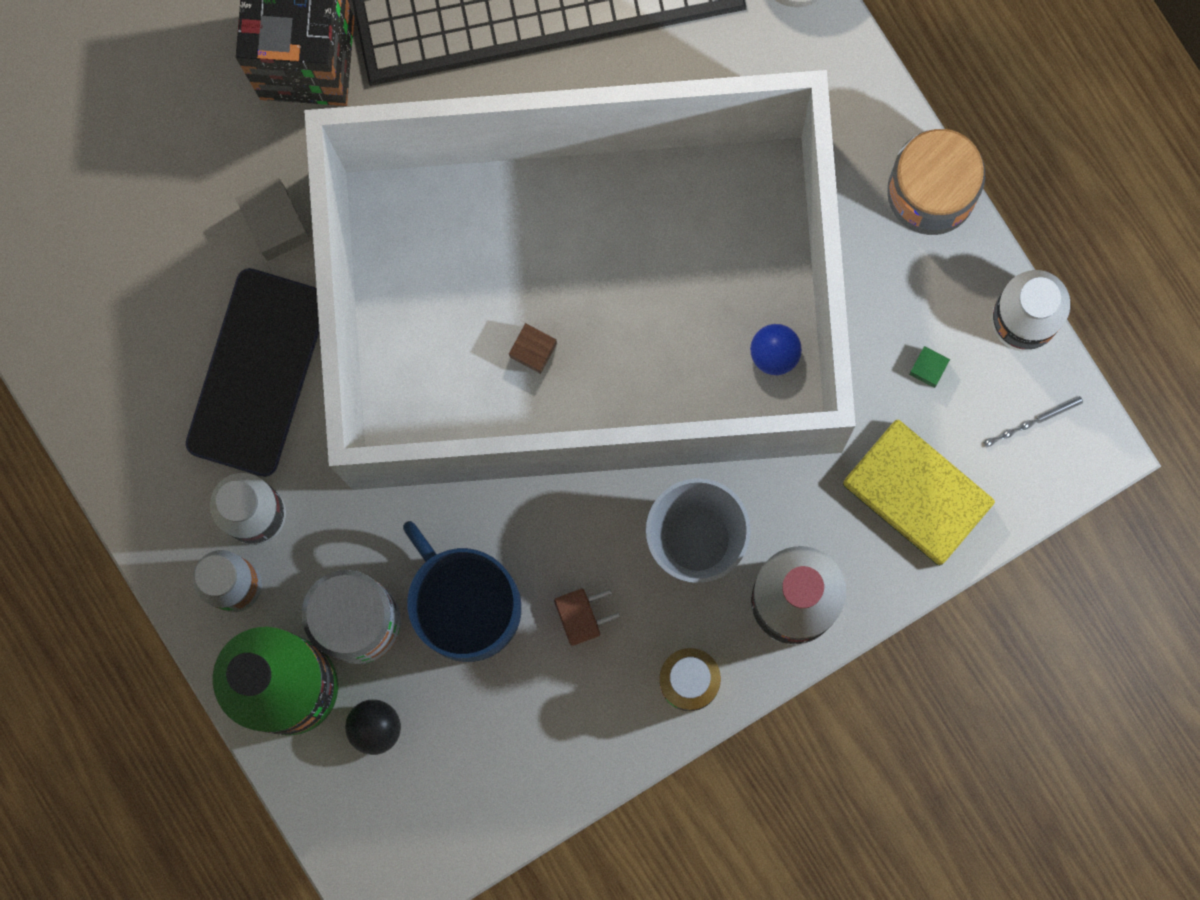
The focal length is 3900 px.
Report the depth value at the bottle @ (227, 581).
A) 1.46 m
B) 2.89 m
-> B
closer to camera: the surface at (974, 80) or the surface at (257, 221)?
A) the surface at (257, 221)
B) the surface at (974, 80)
-> A
Tell me the distance from the camera to the can @ (351, 617).
A) 2.90 m
B) 1.76 m
-> A
What is the depth value of the ball @ (776, 349)?
A) 2.99 m
B) 13.48 m
C) 6.35 m
D) 1.41 m
-> A
Compute the norm of the vector from the ball @ (776, 349) to the surface at (918, 492).
A) 0.15 m
B) 0.09 m
-> A
Taking 5 m as the threshold, is the surface at (1009, 285) beyond it from the camera?
A) Yes
B) No
-> B
